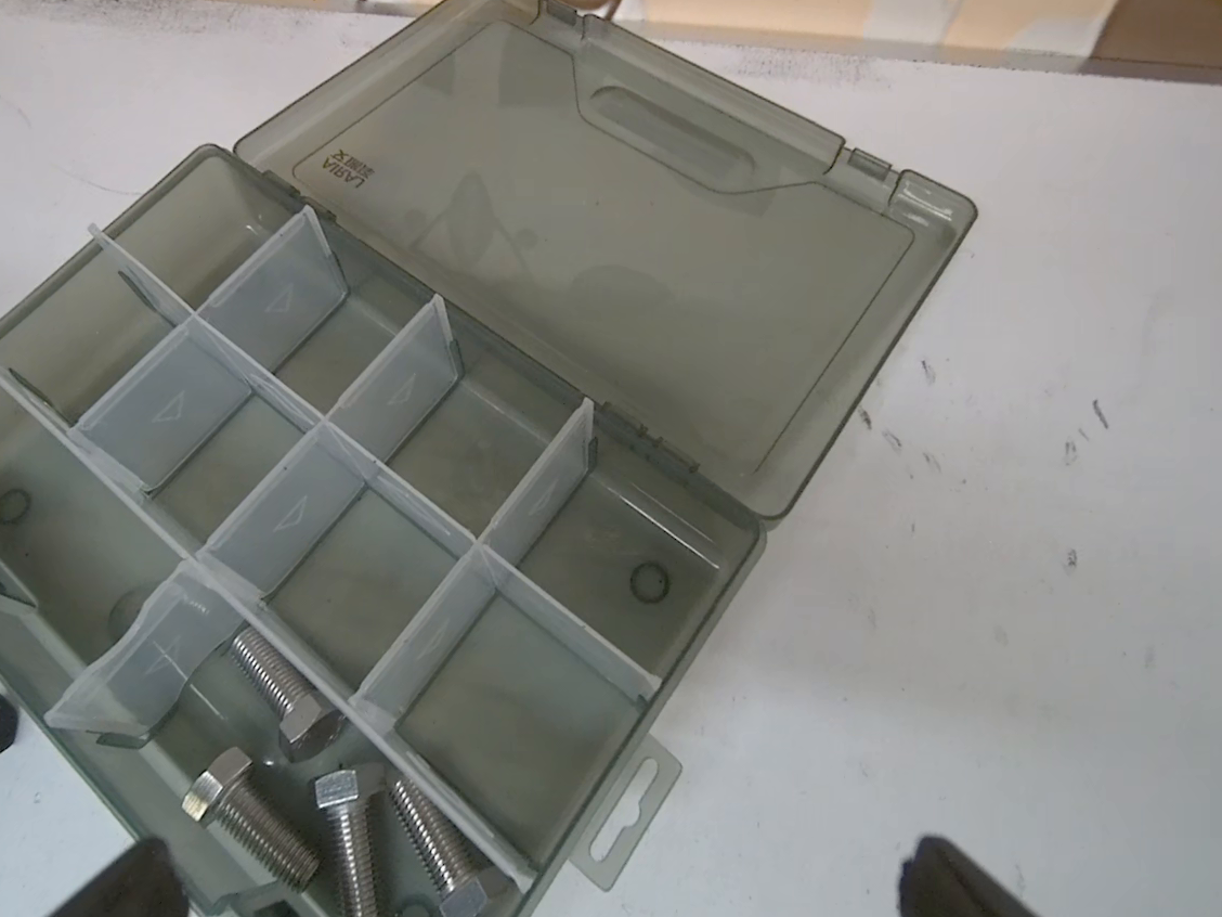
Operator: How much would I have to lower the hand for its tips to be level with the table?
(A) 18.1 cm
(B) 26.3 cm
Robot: (A)
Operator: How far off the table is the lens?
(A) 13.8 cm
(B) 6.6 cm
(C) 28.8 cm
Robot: (C)
